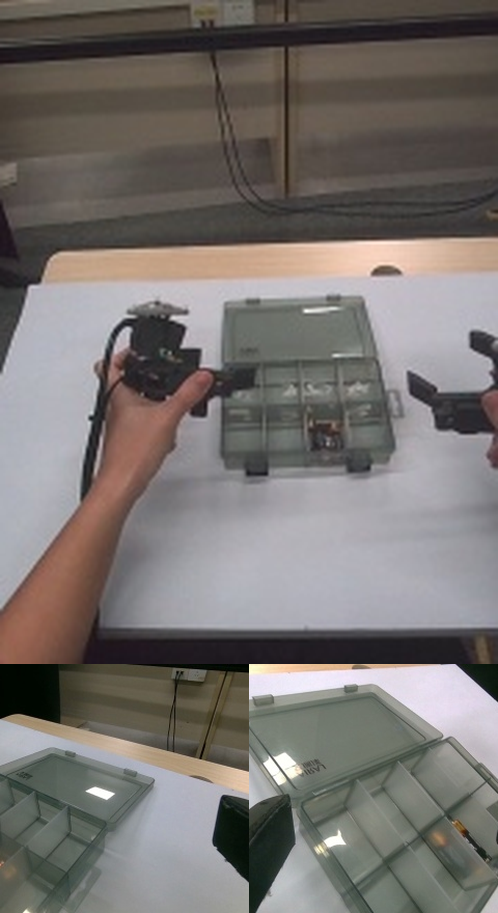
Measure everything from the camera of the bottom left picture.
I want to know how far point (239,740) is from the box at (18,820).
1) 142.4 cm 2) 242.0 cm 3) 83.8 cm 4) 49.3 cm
1) 142.4 cm
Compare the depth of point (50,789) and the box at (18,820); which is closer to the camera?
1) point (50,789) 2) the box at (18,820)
2) the box at (18,820)
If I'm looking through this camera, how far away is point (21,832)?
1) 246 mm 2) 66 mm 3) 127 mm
1) 246 mm
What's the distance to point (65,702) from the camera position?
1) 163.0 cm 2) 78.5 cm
1) 163.0 cm
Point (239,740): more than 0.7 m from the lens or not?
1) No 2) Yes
2) Yes
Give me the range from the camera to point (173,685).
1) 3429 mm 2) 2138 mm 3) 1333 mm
3) 1333 mm
